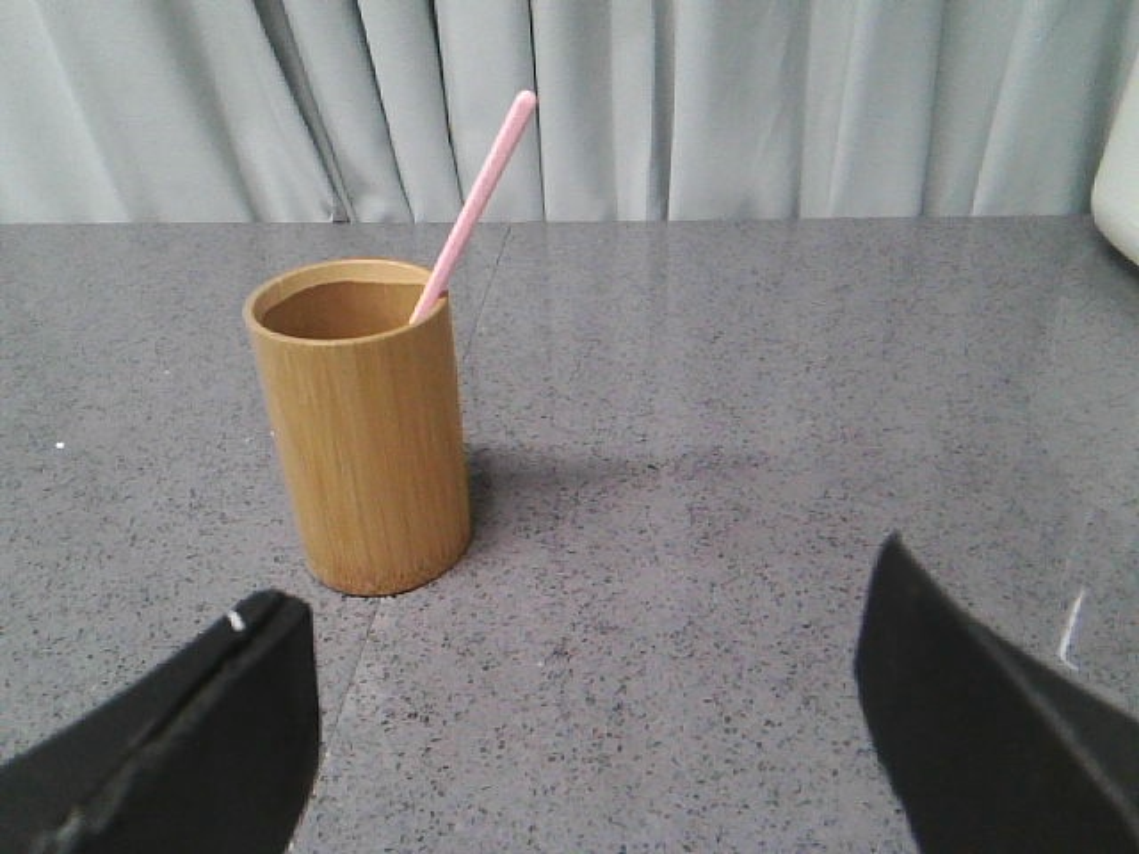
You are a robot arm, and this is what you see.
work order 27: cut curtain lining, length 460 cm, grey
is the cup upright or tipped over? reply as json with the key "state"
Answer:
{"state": "upright"}
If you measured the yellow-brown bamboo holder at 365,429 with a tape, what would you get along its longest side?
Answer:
About 5.9 in
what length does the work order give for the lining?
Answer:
the work order gives a length of 460 cm.
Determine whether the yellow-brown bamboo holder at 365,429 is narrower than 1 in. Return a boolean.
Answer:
False
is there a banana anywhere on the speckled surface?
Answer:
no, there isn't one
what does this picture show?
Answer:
a brown wooden-looking cup with a thin pink stick in it sits on a speckled grey surface, with pale curtains behind and dark gripper fingers in front.
